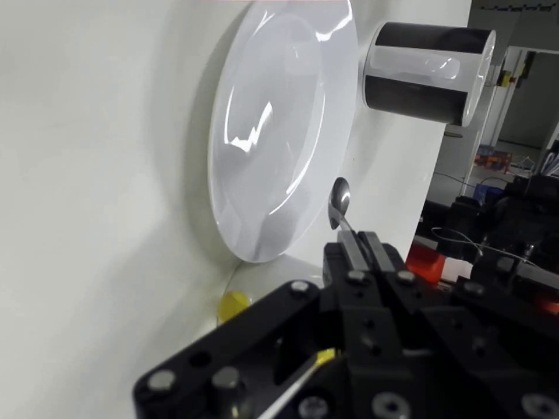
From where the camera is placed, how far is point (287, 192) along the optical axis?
1.005 feet

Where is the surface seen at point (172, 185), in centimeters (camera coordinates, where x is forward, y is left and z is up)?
(20.0, 5.4, 1.2)

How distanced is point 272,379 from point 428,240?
2.25 meters

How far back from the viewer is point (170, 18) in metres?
0.17

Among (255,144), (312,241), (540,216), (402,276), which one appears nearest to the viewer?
(402,276)

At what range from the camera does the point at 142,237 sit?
0.633ft

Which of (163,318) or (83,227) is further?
(163,318)

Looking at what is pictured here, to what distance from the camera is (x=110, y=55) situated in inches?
5.88

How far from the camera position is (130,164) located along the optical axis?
17.3 centimetres

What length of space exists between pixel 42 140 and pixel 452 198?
2695 mm

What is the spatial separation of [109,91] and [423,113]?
31.2 centimetres

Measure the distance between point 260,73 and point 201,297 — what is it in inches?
5.60

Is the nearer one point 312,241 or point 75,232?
point 75,232

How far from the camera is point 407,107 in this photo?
1.279ft

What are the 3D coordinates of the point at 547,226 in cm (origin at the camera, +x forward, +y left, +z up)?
(177.8, -119.5, -7.4)

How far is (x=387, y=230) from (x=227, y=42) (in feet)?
1.95

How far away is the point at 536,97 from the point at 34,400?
2995mm

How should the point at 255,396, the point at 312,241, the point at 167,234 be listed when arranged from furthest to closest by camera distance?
the point at 312,241 > the point at 167,234 > the point at 255,396

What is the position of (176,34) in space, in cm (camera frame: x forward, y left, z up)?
(17.3, 4.5, 7.6)

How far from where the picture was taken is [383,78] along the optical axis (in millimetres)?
374

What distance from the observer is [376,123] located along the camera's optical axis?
0.47 m

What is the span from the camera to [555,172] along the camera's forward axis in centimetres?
268.5

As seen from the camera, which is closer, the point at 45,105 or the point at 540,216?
the point at 45,105
